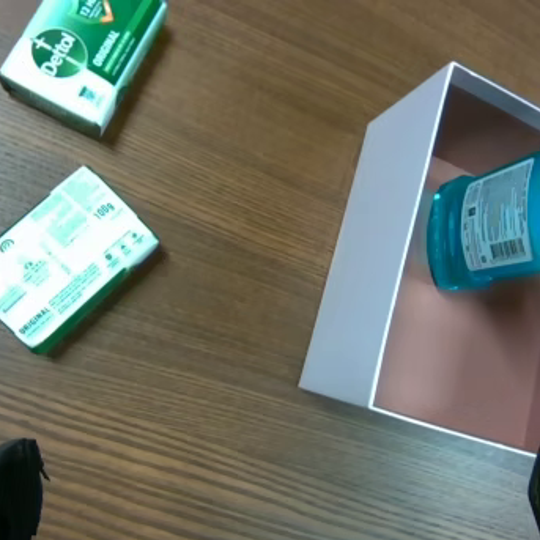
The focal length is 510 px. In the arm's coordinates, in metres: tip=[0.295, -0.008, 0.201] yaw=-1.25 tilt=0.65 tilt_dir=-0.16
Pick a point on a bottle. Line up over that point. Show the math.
Bottle: at (531, 219)
Spot straight below the gripper: (163, 379)
Error right in the picture ≈ 0.178 m
Error up in the picture ≈ 0.088 m
Picture right, in the arm's axes = (cos(yaw), sin(yaw)) = (cos(-1.25), sin(-1.25)) = (0.315, -0.949)
Picture up, in the arm's axes = (-sin(yaw), cos(yaw)) = (0.949, 0.315)
Move = error right × picture right + error up × picture up = 0.178 × (0.315, -0.949) + 0.088 × (0.949, 0.315) = (0.140, -0.141) m
Target = tip + move = (0.295, -0.008) + (0.140, -0.141) = (0.435, -0.149) m
Distance to move = √(0.140² + (-0.141)²) = 0.199 m
Lined up already (within 0.02 m)? 0.199 ≥ 0.02, so no
